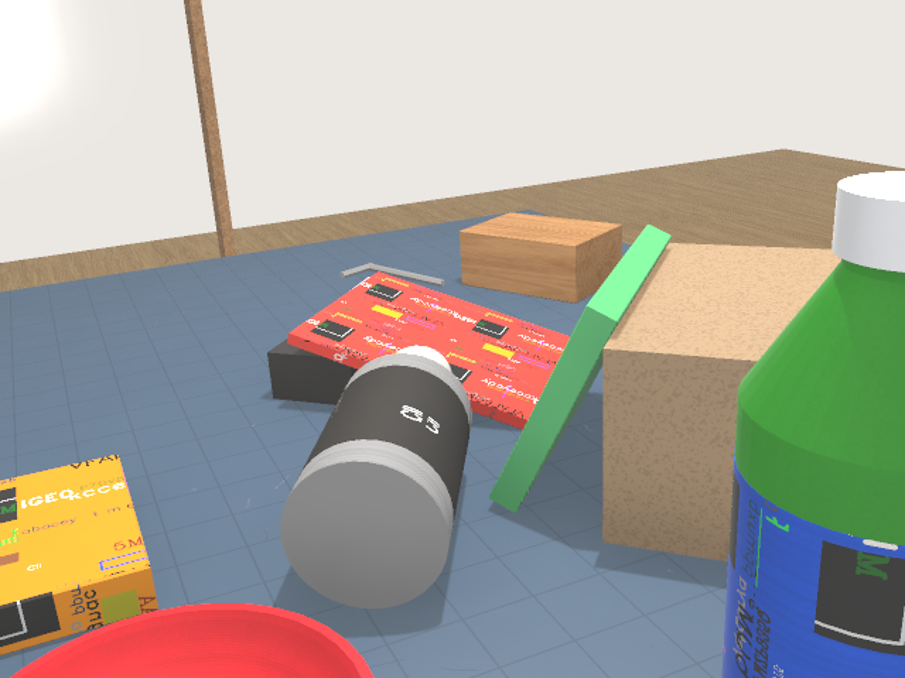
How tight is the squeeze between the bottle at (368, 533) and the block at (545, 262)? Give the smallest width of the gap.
About 0.191 m.
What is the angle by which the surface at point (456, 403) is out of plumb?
About 31°.
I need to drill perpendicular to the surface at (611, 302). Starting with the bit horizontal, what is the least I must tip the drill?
About 64°.
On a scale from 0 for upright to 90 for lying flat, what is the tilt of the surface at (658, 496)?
About 0°.
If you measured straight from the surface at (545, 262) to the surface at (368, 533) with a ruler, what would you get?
About 0.330 m.
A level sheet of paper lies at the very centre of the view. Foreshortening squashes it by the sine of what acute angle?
About 20°.
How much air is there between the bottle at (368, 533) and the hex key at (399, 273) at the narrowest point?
About 0.225 m.
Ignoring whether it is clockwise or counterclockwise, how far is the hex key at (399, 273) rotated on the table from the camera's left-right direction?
About 43°.
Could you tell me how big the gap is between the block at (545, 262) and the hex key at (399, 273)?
About 0.012 m.
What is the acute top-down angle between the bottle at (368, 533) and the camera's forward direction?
About 7°.
